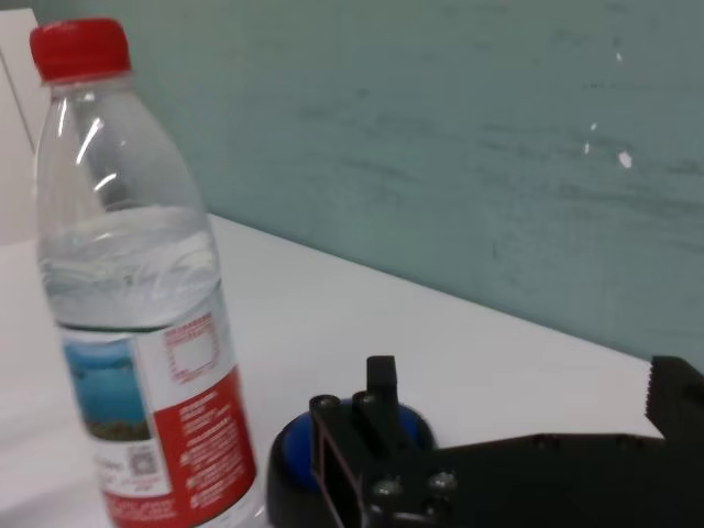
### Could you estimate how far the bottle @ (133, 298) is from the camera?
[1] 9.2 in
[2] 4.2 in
[1]

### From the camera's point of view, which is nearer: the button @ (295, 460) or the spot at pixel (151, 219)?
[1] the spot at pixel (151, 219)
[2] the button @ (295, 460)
[1]

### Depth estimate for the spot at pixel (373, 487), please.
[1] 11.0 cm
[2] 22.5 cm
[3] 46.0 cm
[1]

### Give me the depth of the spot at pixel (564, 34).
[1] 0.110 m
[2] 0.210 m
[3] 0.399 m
[3]

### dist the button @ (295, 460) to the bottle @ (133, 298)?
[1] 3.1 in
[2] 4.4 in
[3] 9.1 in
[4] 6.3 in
[2]

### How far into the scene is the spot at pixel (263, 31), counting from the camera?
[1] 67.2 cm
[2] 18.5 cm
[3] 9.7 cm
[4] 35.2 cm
[1]

